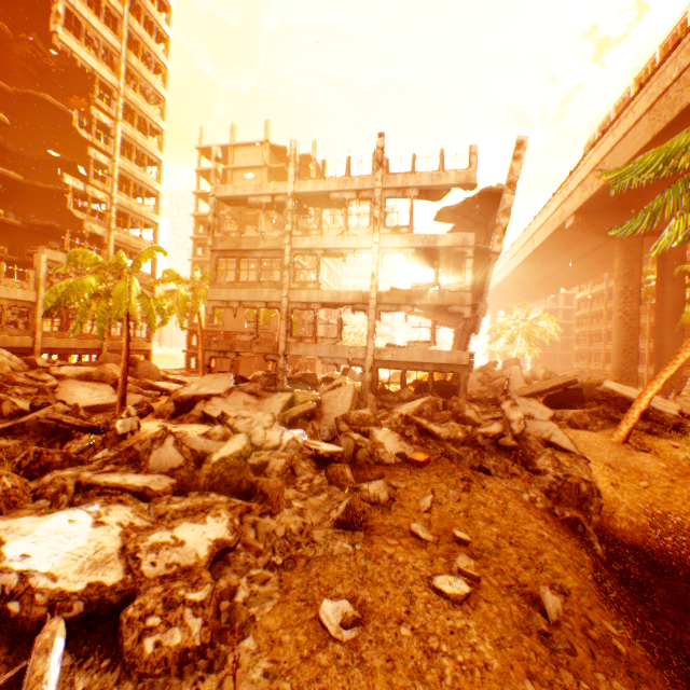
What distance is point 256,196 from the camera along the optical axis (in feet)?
66.5

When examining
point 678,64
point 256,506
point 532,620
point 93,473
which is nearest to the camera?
point 532,620

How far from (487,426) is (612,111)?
214 feet

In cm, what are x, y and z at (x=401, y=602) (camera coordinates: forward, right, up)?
(457, 75, -341)

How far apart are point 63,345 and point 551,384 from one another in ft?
102

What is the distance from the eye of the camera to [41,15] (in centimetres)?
2538

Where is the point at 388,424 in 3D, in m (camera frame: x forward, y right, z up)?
(13.12, 1.66, -3.01)

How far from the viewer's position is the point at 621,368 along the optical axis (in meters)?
27.0

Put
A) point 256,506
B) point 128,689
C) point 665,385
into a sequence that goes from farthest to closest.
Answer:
point 665,385 → point 256,506 → point 128,689

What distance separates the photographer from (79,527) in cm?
477

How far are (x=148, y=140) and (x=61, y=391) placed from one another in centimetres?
2451

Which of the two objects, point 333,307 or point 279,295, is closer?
point 279,295

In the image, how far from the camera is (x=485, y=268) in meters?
19.1

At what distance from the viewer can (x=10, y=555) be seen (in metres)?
4.02

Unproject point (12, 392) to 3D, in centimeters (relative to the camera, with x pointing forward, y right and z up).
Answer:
(1595, -1538, -222)

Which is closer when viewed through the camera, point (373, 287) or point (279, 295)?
point (373, 287)

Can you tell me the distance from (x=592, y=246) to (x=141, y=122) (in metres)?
45.7

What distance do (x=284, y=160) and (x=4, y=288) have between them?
38.0 metres

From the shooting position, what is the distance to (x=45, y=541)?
4.36 meters

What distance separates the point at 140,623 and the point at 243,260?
45.2m

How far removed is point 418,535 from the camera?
20.0 feet

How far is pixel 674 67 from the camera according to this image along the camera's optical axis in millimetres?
16109

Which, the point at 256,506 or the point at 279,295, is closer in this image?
the point at 256,506
